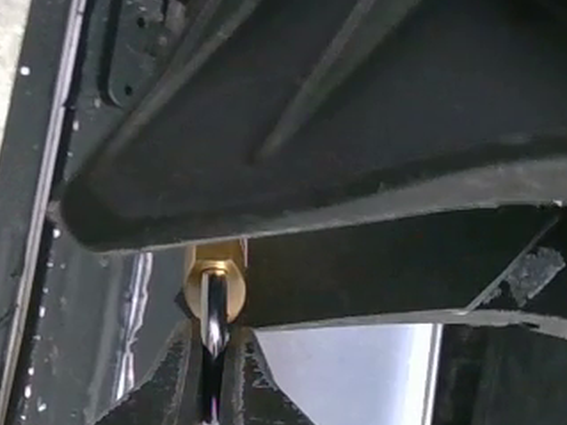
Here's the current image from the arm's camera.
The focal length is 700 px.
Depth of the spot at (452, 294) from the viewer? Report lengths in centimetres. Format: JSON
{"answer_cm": 15.6}
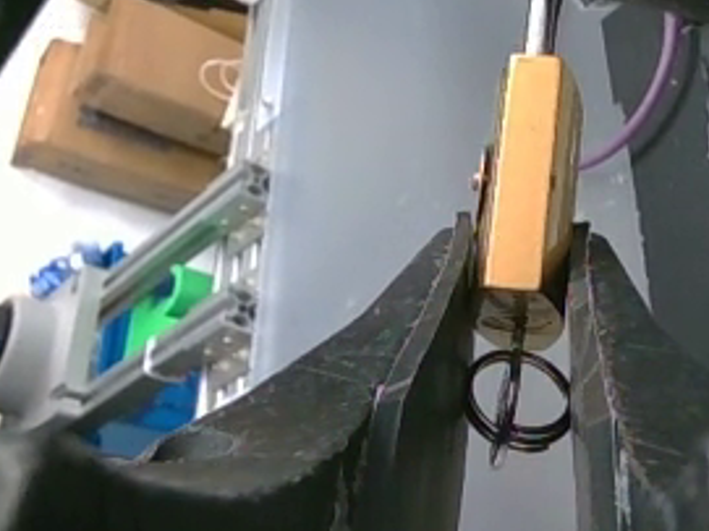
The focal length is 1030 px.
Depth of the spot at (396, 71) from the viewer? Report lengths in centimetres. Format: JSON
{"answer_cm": 78.1}
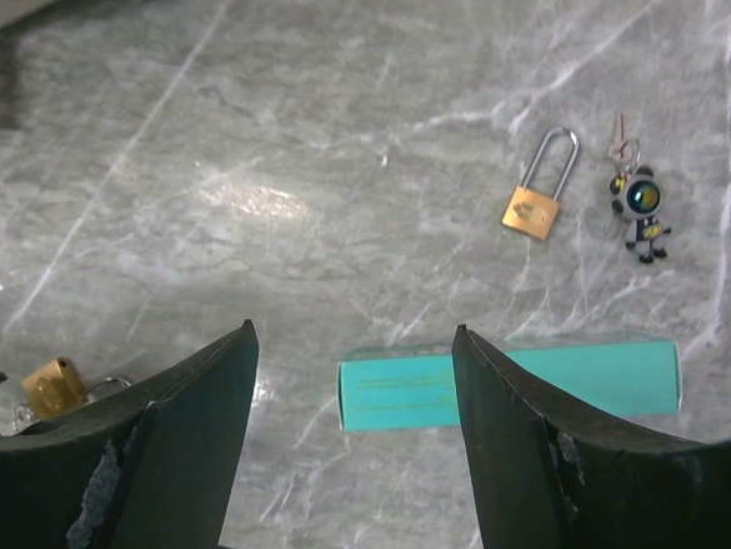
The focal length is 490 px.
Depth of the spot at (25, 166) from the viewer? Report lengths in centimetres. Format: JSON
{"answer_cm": 35.4}
